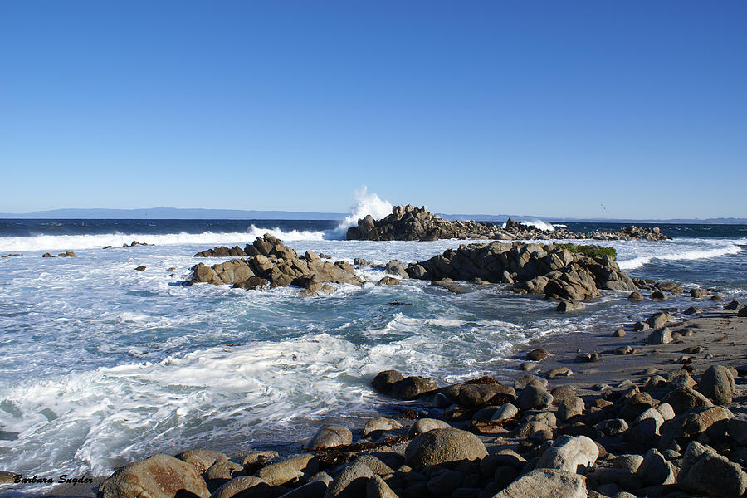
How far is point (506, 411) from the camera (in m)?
6.645
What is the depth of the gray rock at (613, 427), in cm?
550.0
